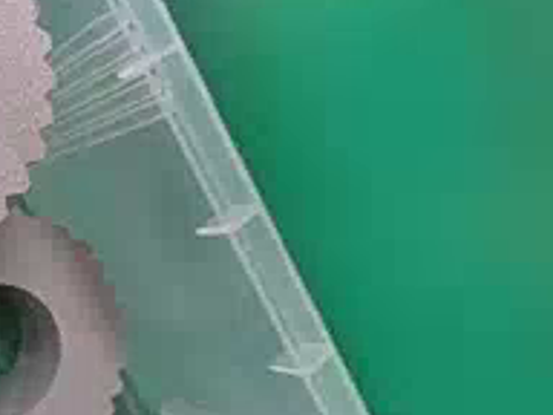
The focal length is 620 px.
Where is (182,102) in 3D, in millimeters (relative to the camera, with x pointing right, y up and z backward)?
(-24, 27, -159)

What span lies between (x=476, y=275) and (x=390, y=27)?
0.183 m

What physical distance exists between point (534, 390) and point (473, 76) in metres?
0.238

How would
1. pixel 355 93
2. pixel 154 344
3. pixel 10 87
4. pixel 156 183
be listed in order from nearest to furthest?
pixel 10 87 → pixel 156 183 → pixel 154 344 → pixel 355 93

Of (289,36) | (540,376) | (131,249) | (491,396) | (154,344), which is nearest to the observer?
(131,249)

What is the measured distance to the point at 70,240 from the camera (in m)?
0.196

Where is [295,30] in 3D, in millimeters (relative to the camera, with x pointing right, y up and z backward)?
(9, 106, -384)

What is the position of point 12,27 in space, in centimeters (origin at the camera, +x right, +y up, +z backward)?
(-6.5, 4.5, -14.6)

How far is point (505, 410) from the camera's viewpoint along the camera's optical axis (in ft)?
1.582

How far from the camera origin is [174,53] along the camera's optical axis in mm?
157

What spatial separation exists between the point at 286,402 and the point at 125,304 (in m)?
0.081

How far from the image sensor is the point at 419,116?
0.446 meters

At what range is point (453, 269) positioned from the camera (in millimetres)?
457

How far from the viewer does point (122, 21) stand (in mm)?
150

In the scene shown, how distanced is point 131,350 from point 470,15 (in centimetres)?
36.0

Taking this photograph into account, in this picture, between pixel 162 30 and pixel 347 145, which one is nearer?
pixel 162 30

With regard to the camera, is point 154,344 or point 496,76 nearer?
point 154,344

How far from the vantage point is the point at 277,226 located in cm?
36.7

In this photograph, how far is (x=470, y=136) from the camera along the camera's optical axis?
1.569ft

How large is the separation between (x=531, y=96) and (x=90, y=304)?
1.421 feet

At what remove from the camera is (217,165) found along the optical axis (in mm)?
164

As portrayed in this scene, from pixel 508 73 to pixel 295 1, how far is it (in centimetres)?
20.5

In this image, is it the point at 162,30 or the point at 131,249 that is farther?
the point at 131,249
